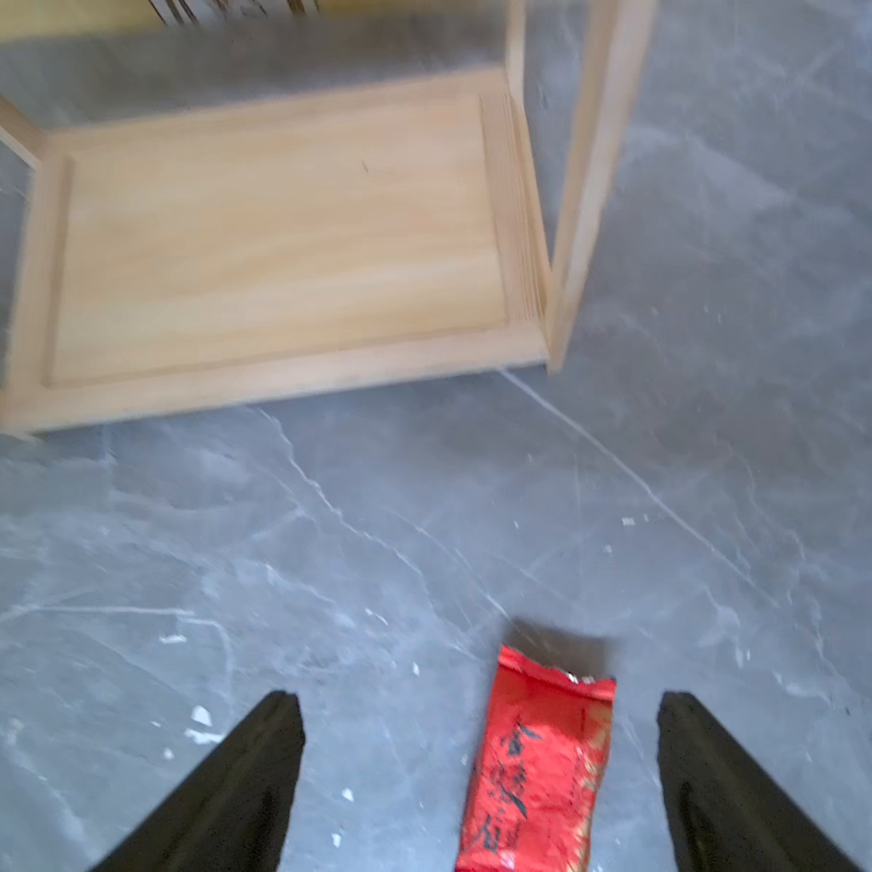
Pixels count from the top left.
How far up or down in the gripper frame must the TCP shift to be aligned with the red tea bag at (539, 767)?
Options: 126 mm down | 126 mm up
126 mm down
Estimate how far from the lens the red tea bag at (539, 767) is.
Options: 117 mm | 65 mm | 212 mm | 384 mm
212 mm
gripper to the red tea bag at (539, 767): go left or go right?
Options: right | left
right
